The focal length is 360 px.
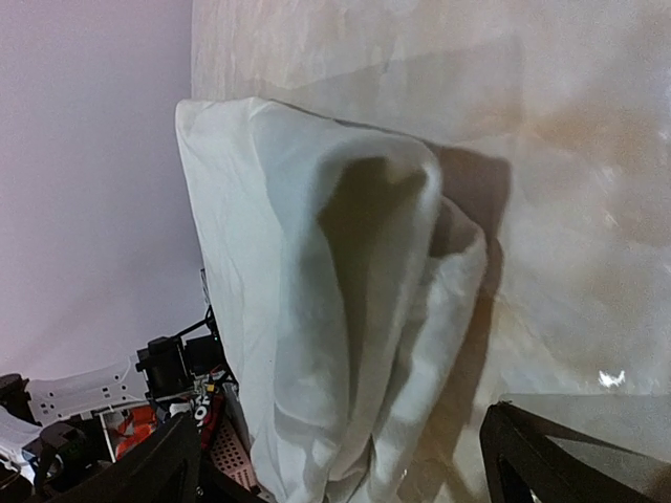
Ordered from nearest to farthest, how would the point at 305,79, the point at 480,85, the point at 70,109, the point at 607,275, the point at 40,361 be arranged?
the point at 607,275, the point at 480,85, the point at 305,79, the point at 70,109, the point at 40,361

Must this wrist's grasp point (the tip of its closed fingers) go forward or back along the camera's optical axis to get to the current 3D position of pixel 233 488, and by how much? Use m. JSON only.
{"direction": "forward", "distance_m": 0.078}

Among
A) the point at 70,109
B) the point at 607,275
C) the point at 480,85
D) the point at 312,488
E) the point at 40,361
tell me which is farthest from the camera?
the point at 40,361

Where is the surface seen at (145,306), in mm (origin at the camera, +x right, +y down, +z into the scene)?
(-399, 117, 666)

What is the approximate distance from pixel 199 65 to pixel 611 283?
1.729ft

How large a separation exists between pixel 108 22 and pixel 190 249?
0.468 meters

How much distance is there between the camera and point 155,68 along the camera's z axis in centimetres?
51.8

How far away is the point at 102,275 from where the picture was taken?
59.6cm

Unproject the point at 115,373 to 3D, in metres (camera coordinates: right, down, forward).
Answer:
(-0.324, 0.181, 0.434)

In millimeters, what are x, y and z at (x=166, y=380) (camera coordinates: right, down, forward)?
(-256, 196, 470)

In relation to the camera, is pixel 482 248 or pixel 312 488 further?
pixel 312 488

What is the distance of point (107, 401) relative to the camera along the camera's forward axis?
414mm

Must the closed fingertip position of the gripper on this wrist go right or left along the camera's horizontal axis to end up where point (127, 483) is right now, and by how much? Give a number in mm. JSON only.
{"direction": "left", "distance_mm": 45}

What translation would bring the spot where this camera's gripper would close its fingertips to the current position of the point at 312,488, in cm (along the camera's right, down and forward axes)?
(-1.0, 3.1, 1.2)

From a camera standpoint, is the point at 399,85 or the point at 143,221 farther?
the point at 143,221

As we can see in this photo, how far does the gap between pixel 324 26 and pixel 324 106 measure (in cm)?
3.8

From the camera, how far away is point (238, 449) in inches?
28.54

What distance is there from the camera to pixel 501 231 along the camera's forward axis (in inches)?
3.36

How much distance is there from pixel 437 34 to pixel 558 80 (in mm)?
42

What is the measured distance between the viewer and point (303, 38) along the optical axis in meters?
0.159

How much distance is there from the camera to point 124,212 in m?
0.583

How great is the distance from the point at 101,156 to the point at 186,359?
1.259 feet

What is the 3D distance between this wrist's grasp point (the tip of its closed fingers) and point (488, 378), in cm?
4.6

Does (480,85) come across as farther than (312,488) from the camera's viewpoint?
No

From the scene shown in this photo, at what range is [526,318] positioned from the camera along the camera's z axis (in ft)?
0.268

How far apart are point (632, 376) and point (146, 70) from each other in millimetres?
695

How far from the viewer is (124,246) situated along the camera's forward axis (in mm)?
604
